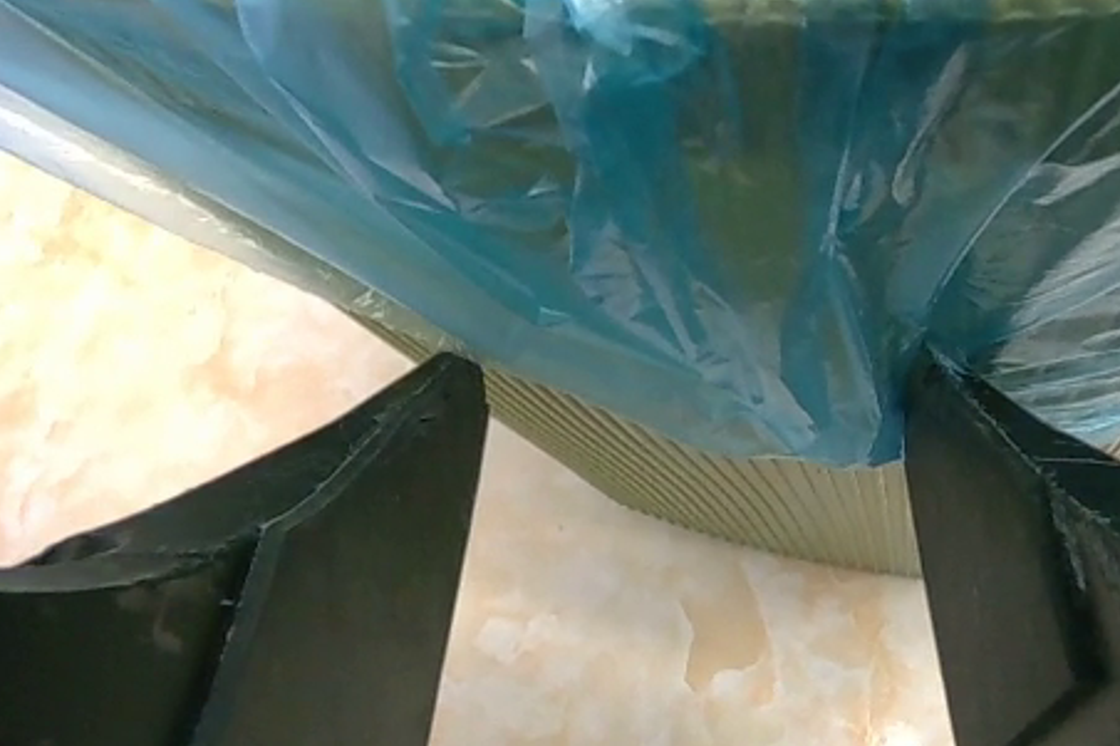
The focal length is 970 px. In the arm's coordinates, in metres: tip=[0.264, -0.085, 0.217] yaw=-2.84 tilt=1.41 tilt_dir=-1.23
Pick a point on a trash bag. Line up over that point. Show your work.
Trash bag: pixel (704, 35)
Spot straight below the gripper: (687, 371)
Offset right in the picture ≈ 0.022 m
Offset up in the picture ≈ -0.008 m, ignoring height (the point only appears above the landing spot because of the viewpoint)
Picture right, in the arm's axes = (cos(yaw), sin(yaw)) = (cos(-2.84), sin(-2.84)) = (-0.955, -0.297)
Picture up, in the arm's axes = (-sin(yaw), cos(yaw)) = (0.297, -0.955)
Move = offset right · picture right + offset up · picture up = 0.022 · (-0.955, -0.297) + (-0.008) · (0.297, -0.955) = (-0.023, 0.001) m
Goal = tip + move = (0.264, -0.085) + (-0.023, 0.001) = (0.241, -0.084) m
Length of the move = √((-0.023)² + 0.001²) = 0.023 m
Lined up before moving (within 0.02 m)? 0.023 ≥ 0.02, so no
